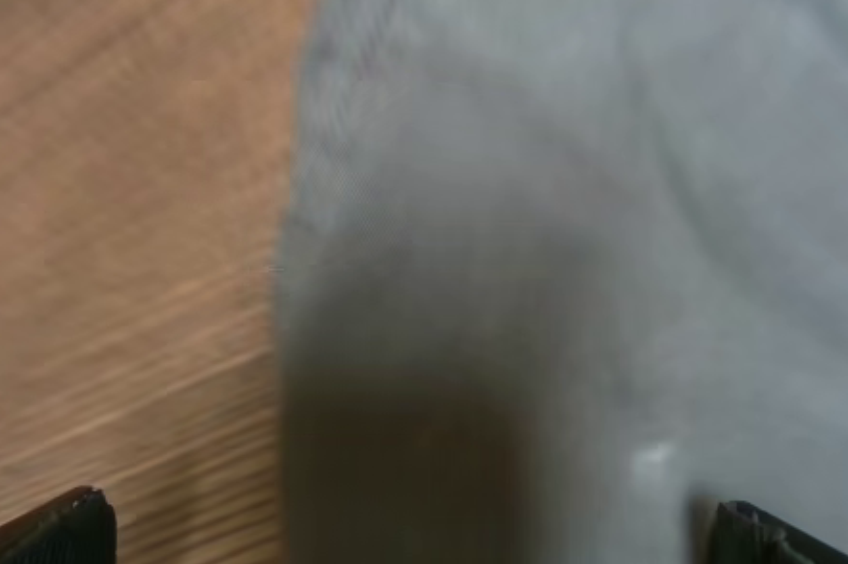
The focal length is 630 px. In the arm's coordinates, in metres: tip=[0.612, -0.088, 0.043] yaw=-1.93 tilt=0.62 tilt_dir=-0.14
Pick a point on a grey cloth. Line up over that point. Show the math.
Grey cloth: at (653, 263)
Where the gripper would land: (441, 487)
Gap right in the image ≈ 0.046 m
Gap up in the image ≈ 0.048 m
Image right, in the arm's axes = (cos(yaw), sin(yaw)) = (cos(-1.93), sin(-1.93)) = (-0.352, -0.936)
Image up, in the arm's axes = (-sin(yaw), cos(yaw)) = (0.936, -0.352)
Move = gap right × image right + gap up × image up = 0.046 × (-0.352, -0.936) + 0.048 × (0.936, -0.352) = (0.029, -0.060) m
New position = tip + move = (0.612, -0.088) + (0.029, -0.060) = (0.641, -0.148) m
Distance to move = √(0.029² + (-0.060)²) = 0.067 m
Lined up to begin with (within 0.02 m)? 0.067 ≥ 0.02, so no
